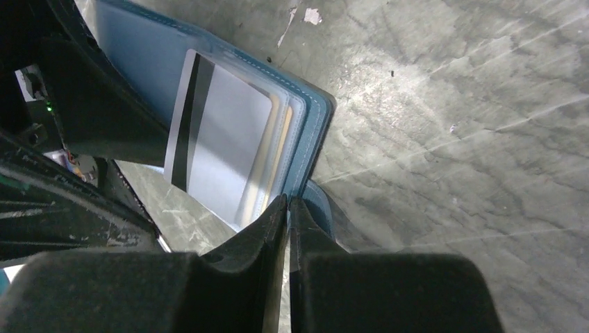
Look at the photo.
What depth does the camera see point column 495, row 200 at in millimeters?
~96 mm
What distance is point column 449, row 107 from the camera at in millimeters?
~96 mm
how far between point column 449, row 107 and point column 427, row 139
Give it in millimeters.
~13 mm
Could you estimate how far point column 278, row 79 is from the camera in millimeters?
~135 mm
